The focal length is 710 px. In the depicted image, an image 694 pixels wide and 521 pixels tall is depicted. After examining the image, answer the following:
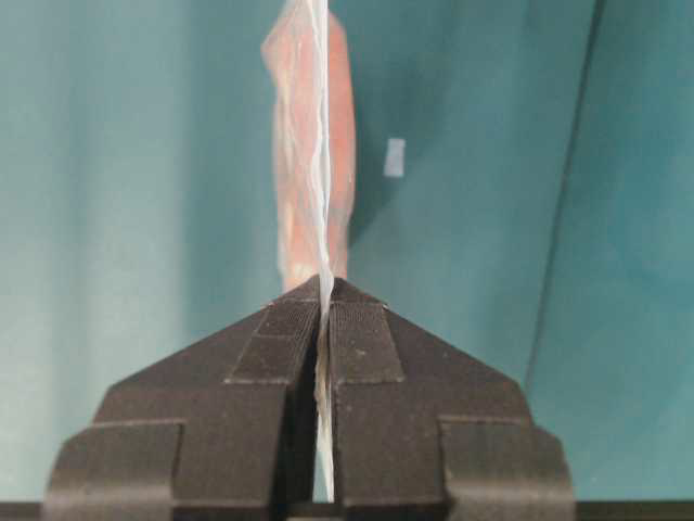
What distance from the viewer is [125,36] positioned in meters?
0.307

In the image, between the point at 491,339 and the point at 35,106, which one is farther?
the point at 491,339

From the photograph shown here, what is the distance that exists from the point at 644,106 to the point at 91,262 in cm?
28.1

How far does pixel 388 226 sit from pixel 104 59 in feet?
0.500

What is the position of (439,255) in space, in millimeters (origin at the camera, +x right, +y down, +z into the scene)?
(50, -8, 363)

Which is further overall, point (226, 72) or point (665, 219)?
point (665, 219)

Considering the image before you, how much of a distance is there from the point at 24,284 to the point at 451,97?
0.226m

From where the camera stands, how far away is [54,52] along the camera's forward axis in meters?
0.307

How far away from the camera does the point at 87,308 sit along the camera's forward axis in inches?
13.91

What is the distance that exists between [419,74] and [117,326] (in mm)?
194

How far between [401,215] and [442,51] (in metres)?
0.080

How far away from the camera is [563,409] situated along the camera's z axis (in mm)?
407

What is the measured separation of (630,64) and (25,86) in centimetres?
27.9

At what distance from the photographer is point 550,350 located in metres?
0.391

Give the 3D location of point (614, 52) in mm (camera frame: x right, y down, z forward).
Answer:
(128, -103, 333)

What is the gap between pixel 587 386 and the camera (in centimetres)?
40.3

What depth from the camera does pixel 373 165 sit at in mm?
340

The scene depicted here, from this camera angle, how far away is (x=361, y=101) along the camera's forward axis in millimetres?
328

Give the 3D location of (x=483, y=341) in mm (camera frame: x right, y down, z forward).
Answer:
(77, 39, 385)

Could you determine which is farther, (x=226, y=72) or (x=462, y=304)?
(x=462, y=304)

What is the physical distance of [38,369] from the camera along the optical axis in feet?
1.192
